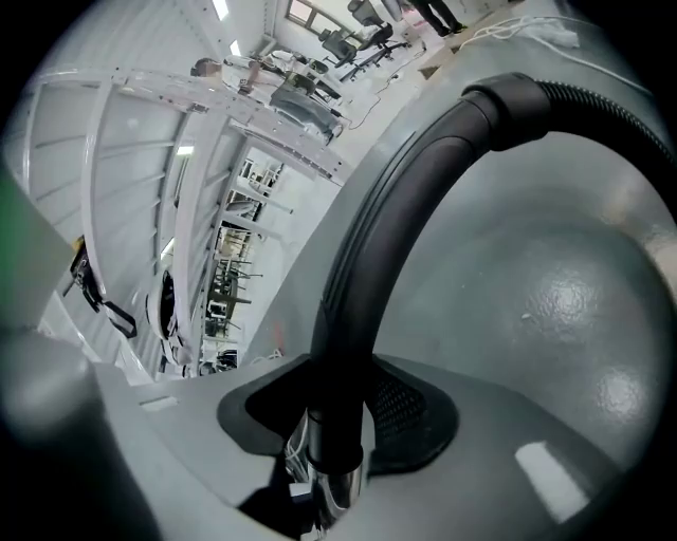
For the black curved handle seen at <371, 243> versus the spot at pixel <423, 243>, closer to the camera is the black curved handle seen at <371, 243>.
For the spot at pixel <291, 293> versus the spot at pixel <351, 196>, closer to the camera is the spot at pixel <351, 196>.
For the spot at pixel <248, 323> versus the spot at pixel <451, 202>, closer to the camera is the spot at pixel <451, 202>.
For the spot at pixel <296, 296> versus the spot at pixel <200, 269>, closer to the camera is the spot at pixel <296, 296>.
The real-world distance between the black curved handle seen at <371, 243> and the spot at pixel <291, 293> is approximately 44 cm.
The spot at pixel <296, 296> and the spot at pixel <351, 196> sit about 30 cm from each other.
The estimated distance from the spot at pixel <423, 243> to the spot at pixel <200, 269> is 117 cm.
